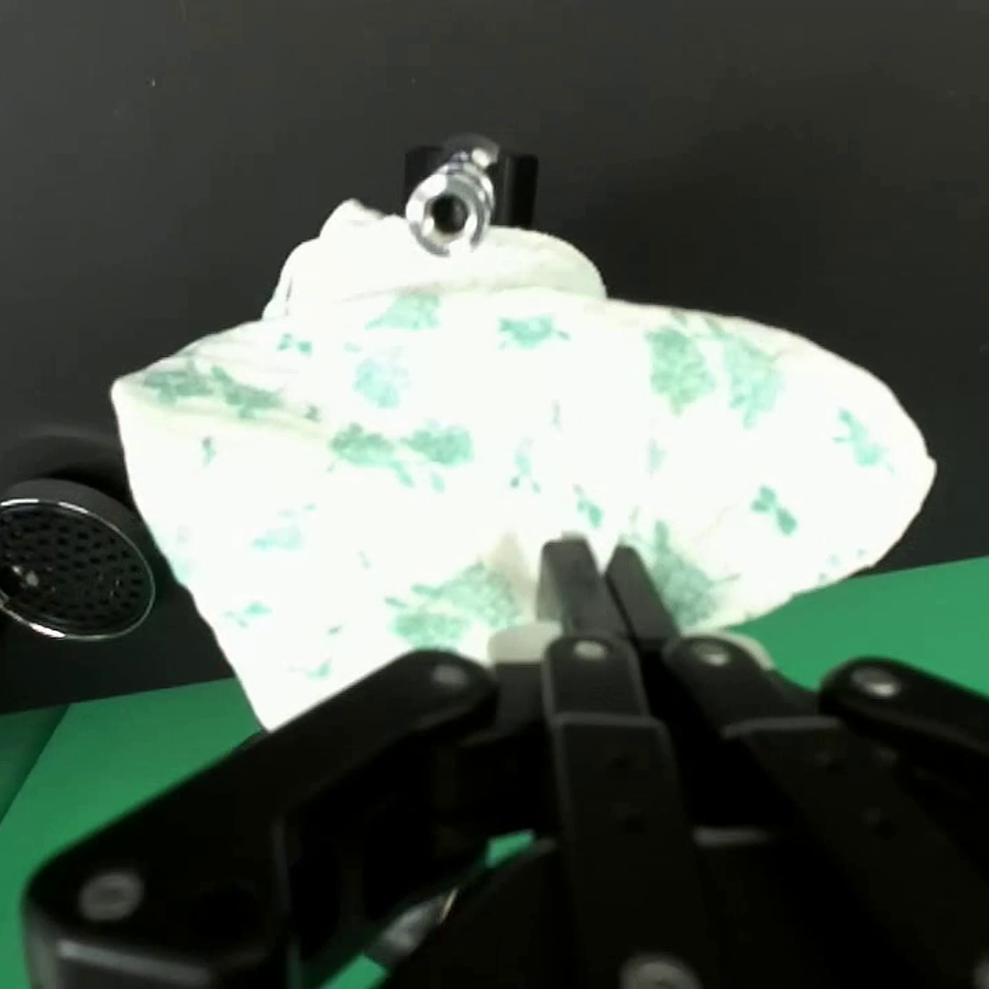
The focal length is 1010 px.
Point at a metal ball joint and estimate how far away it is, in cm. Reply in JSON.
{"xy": [447, 214], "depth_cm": 19.4}
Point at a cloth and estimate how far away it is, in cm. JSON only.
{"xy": [453, 414], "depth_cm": 17.3}
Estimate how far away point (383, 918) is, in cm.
11.2
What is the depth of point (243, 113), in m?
0.37
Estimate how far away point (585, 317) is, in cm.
17.2
